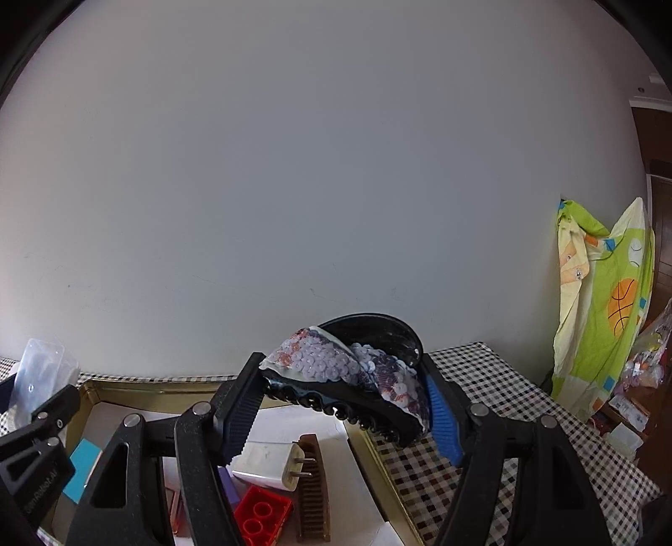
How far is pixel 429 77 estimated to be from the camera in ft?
0.794

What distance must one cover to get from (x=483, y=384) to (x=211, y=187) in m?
0.399

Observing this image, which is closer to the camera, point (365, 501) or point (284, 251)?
point (365, 501)

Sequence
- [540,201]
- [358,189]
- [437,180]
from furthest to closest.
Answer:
1. [540,201]
2. [437,180]
3. [358,189]

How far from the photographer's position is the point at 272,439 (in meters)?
0.202

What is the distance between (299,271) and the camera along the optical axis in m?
0.283

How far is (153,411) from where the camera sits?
0.198 metres

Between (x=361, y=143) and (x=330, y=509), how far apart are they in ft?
1.137

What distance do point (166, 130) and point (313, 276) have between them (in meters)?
0.241

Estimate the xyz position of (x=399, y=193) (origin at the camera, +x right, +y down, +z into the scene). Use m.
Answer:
(0.073, -0.112, 0.285)

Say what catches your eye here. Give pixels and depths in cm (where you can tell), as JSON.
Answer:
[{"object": "bright green printed cloth", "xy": [605, 303]}, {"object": "plain pale wall", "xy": [319, 177], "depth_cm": 25.7}]

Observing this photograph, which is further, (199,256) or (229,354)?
(229,354)

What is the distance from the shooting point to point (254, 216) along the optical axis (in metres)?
0.252

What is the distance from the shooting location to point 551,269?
0.425 meters

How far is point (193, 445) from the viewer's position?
52 millimetres

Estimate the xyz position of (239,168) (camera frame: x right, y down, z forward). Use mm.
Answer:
(-101, -124, 232)

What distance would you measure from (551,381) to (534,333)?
0.166 metres

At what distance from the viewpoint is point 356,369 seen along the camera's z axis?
0.095 metres
